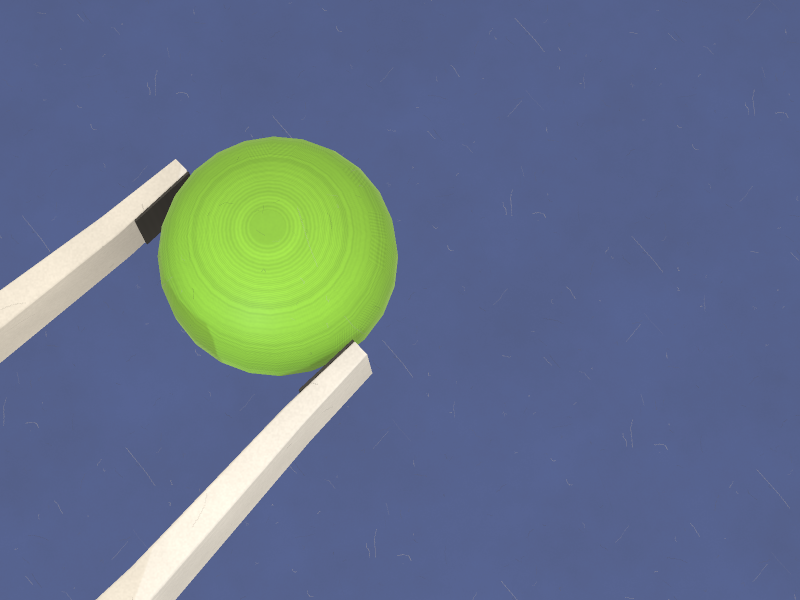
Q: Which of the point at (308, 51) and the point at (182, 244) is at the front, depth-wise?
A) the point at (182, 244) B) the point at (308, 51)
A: A
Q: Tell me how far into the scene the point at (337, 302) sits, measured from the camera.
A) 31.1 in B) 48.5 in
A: A
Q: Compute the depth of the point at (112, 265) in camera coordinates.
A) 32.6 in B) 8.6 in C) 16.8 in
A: A
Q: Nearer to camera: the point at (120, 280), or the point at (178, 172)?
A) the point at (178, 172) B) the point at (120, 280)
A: A
